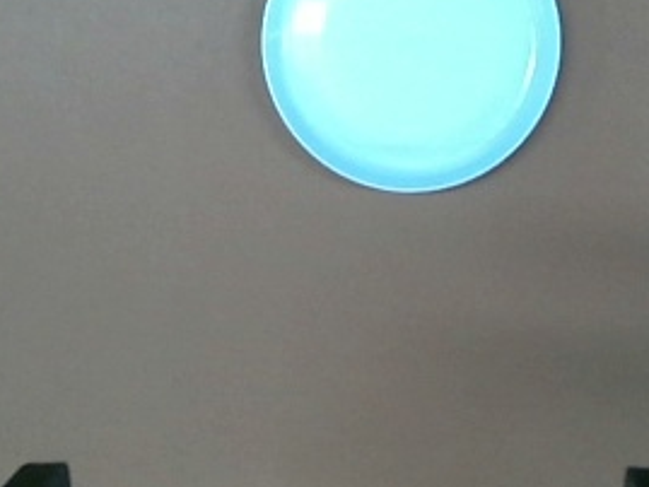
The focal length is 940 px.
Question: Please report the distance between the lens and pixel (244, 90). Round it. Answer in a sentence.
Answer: Pixel (244, 90) has a depth from the camera of 24 inches.

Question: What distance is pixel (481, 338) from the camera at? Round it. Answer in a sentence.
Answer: The z-distance from the camera to pixel (481, 338) is 24 inches.

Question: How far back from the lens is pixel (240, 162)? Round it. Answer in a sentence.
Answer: Pixel (240, 162) sits 24 inches from the camera.

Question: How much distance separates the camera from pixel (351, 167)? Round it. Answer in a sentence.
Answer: The distance between the camera and pixel (351, 167) comes out to 23 inches.

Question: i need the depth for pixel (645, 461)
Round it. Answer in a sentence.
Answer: The depth of pixel (645, 461) is 24 inches.

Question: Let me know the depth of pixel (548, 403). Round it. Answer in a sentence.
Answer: The camera is separated from pixel (548, 403) by 24 inches.

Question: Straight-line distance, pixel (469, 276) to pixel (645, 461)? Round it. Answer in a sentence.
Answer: The segment joining pixel (469, 276) and pixel (645, 461) has a length of 7 inches.

